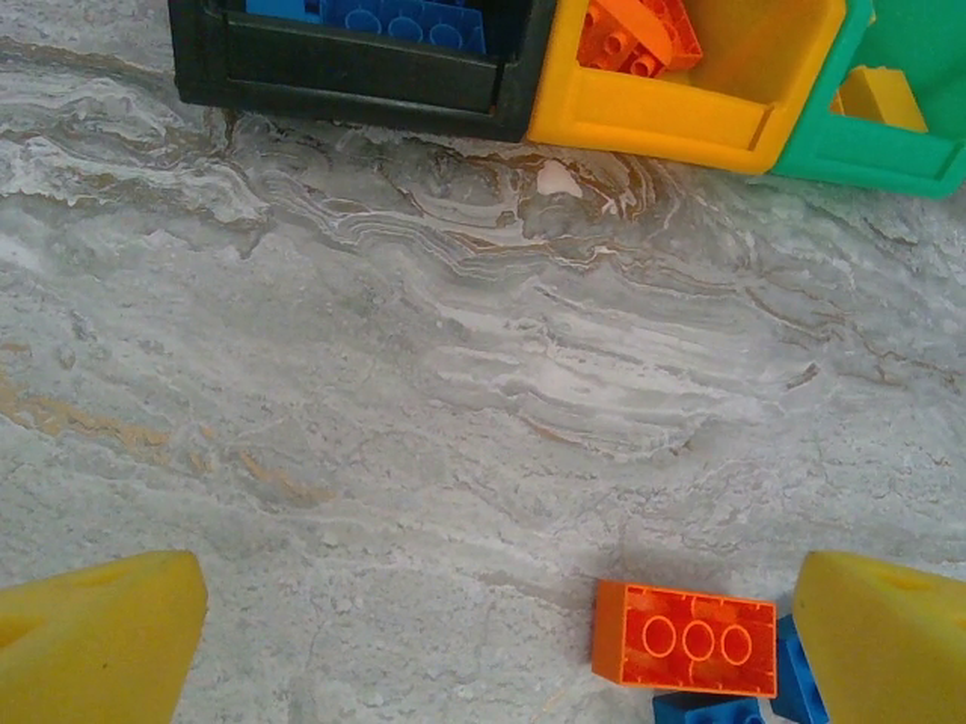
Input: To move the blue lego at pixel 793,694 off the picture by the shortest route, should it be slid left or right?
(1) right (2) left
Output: (1) right
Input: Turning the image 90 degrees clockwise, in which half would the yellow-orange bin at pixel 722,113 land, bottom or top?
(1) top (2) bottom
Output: (2) bottom
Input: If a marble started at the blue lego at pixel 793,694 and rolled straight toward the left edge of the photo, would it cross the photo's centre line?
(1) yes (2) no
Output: (1) yes
